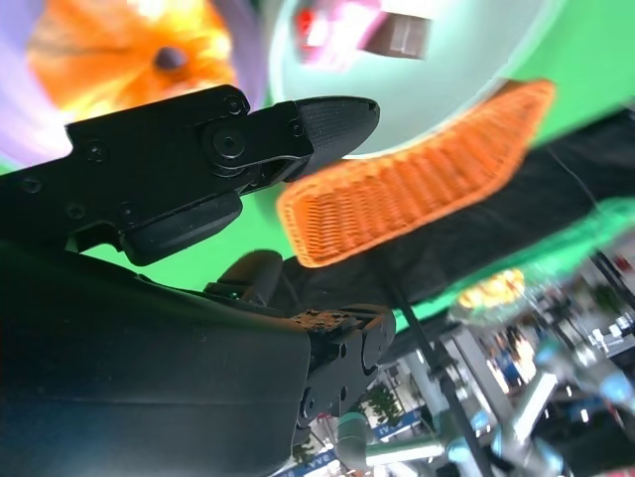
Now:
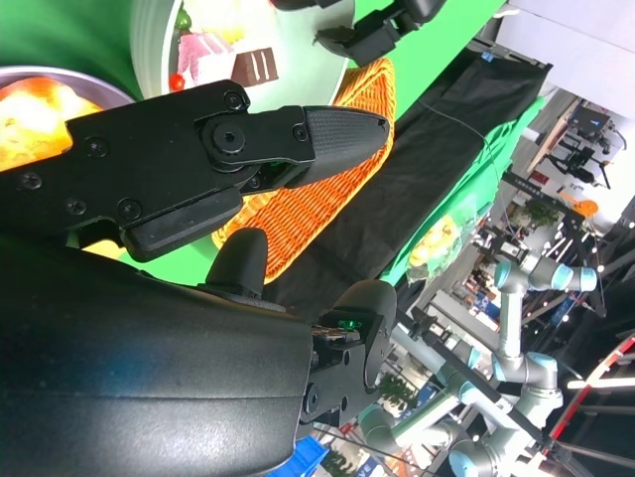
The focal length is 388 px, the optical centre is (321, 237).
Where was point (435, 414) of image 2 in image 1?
[415, 453]
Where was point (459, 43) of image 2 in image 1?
[626, 93]
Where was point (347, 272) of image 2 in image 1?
[392, 283]
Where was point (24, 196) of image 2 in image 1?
on the gripper
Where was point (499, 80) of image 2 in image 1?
out of view
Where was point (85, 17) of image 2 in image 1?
out of view
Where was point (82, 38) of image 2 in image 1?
out of view
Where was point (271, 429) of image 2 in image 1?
moved
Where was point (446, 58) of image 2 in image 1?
[603, 105]
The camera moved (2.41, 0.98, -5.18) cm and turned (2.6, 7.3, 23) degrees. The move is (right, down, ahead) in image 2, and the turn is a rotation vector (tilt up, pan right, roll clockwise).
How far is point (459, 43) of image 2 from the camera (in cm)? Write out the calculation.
Same point in image 1: (626, 93)
Lens distortion: small
Without the rotation = (626, 93) rotated by (-2.6, -7.3, -23) degrees = (482, 34)
Parallax in x = 482 − 459 = 23 px
Pixels from centre = 482 − 321 = 161 px
Depth = (focal length × move right − pixels from centre × move ahead) / parallax = (388 × 2.41 − 161 × (-5.18)) / 23 = (935.08 − (-833.98)) / 23 = 1769.06 / 23 = 76.9 cm
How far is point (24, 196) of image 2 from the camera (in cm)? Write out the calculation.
Same point in image 1: it moves with the camera, so can't triangulate
Depth by eye ≈ 6.2 cm
